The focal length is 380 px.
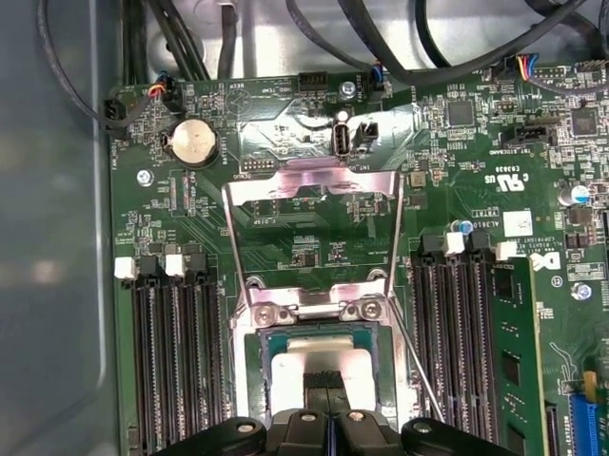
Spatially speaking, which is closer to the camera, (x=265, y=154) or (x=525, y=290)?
(x=525, y=290)

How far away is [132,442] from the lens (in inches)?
6.43

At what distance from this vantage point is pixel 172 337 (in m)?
0.165

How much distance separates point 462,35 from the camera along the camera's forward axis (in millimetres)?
189

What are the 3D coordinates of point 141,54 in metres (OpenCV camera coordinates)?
(-0.081, -0.089, 0.188)

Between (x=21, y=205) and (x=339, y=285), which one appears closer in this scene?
(x=21, y=205)

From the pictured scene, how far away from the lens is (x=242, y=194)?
12.9 cm

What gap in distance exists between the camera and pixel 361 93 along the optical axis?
174mm

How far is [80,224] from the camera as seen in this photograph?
0.495 feet

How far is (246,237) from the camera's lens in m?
0.170

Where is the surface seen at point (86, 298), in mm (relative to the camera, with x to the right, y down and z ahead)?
(-87, 27, 151)

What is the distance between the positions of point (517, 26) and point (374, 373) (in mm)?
186

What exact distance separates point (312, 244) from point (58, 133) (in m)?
0.109

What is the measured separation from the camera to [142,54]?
189 mm

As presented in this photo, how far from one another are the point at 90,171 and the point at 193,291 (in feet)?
0.222

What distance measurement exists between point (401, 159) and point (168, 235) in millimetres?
111

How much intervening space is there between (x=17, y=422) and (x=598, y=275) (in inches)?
9.11

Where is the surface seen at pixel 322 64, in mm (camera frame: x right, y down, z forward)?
(10, -84, 188)

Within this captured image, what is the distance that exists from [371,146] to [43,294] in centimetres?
14.2

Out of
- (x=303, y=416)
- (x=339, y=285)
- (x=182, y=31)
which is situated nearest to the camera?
(x=303, y=416)

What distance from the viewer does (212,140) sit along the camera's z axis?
16.6 centimetres

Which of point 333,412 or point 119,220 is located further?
point 119,220

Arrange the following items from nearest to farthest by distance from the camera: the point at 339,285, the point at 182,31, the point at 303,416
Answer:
1. the point at 303,416
2. the point at 339,285
3. the point at 182,31
